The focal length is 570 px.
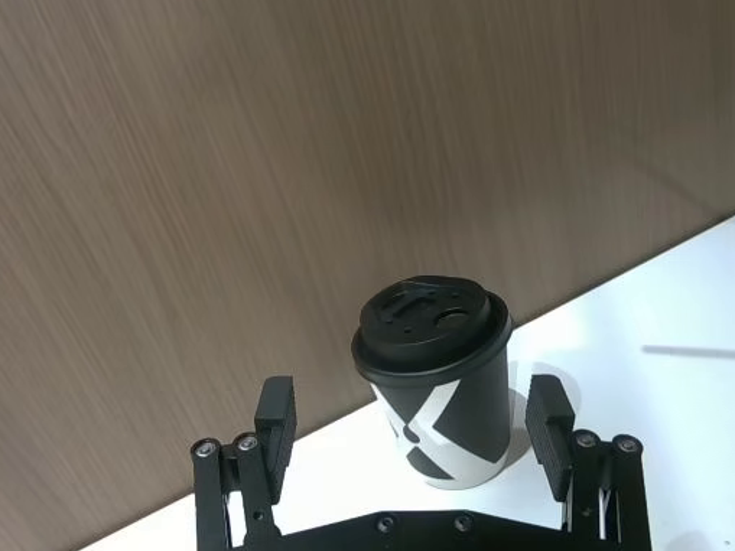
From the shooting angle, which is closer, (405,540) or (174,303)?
(405,540)

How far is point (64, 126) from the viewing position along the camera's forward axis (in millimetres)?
308

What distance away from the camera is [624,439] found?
0.15 meters

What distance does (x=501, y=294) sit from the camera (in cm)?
45.4

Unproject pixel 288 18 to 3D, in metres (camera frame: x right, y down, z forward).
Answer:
(-0.046, -0.150, 0.333)

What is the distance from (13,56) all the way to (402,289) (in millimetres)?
235

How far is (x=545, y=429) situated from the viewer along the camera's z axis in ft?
0.53

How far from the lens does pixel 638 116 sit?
45.4 cm

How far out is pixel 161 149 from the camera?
32.9 cm

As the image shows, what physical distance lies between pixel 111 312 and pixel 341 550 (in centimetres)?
26.6

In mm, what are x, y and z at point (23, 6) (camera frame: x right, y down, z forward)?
(-170, -133, 286)

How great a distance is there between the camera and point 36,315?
0.33 meters

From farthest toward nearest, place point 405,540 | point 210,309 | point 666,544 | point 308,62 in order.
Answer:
point 210,309 > point 308,62 > point 666,544 > point 405,540

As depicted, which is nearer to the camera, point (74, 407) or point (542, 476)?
point (542, 476)

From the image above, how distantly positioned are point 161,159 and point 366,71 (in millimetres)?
136

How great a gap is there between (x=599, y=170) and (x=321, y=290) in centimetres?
24.9

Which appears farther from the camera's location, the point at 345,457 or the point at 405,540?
the point at 345,457

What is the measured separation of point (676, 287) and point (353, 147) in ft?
0.95

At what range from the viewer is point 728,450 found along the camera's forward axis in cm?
30.0

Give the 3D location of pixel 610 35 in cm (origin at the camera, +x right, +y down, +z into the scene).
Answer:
(18.3, -18.2, 42.0)

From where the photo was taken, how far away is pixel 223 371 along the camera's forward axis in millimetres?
383

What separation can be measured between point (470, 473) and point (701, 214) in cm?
36.2

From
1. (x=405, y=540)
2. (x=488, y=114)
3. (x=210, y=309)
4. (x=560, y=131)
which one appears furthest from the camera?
(x=560, y=131)
